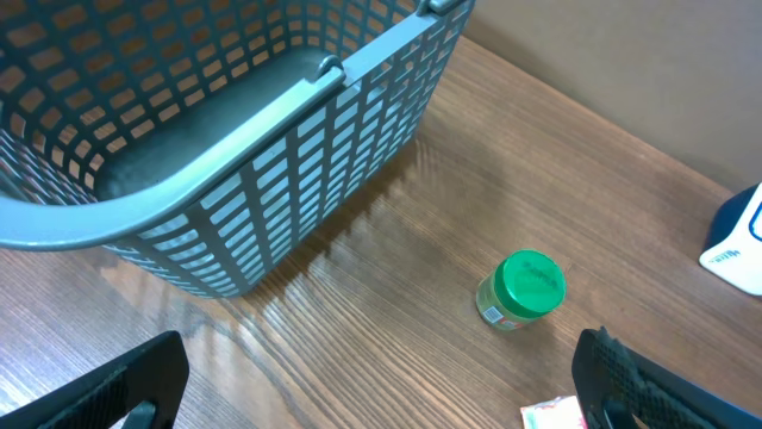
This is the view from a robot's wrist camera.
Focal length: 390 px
I need the 3D location of the jar in the camera's coordinate frame (x right, y down, z forward). What is it in cm?
Answer:
(13.6, 7.4, 37.4)
